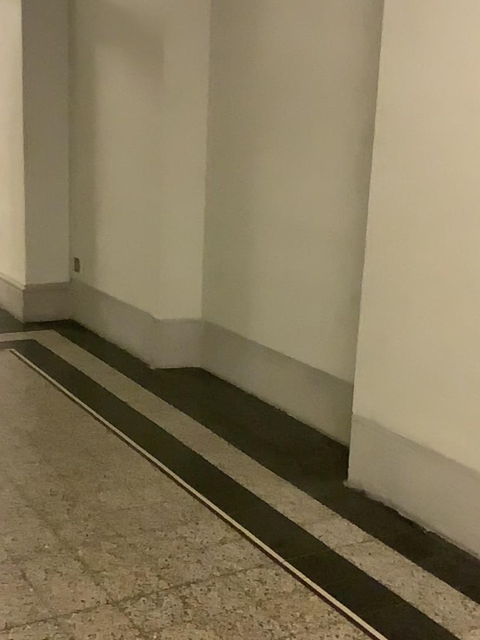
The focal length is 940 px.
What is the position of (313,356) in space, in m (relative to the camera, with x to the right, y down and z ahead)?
(0.36, 0.18, 4.65)

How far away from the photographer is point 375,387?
155 inches

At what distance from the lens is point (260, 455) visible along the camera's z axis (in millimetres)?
4232

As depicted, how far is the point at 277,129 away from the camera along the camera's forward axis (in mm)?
4780

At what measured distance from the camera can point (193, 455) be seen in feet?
13.7

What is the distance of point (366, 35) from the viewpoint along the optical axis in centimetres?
413

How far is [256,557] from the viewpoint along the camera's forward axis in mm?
3311

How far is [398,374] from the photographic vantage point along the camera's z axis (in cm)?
379

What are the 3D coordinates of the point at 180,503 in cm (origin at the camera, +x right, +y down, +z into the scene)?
(-24, 72, 370)

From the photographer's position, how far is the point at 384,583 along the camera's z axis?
10.4ft

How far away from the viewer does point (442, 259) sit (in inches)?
137
